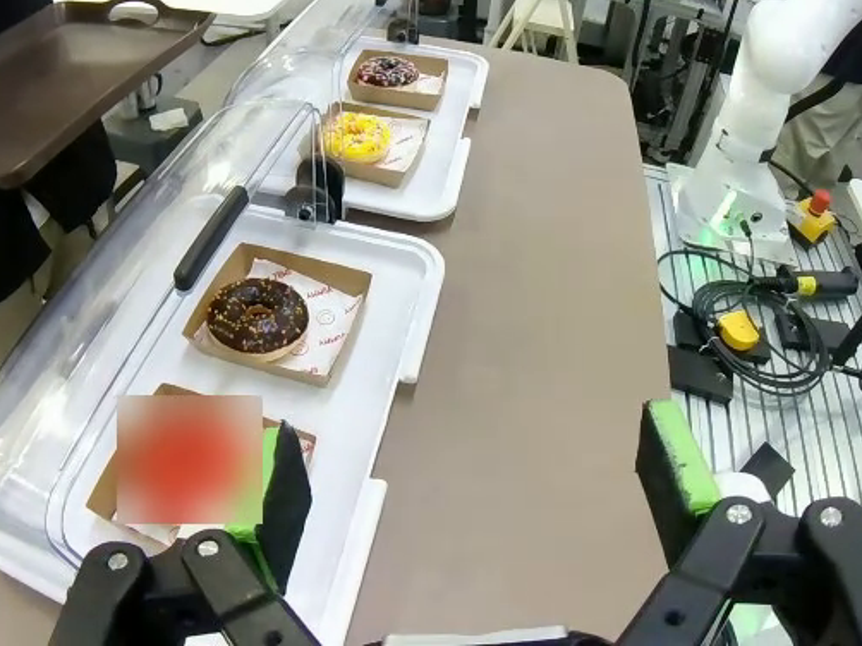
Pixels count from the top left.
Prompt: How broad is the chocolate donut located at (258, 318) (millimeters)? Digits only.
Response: 91

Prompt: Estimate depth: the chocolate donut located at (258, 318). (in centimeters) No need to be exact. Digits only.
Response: 54

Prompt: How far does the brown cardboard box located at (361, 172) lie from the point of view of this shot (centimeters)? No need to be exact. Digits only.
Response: 74

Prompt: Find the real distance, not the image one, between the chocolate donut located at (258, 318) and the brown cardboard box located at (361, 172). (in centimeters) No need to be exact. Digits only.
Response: 26

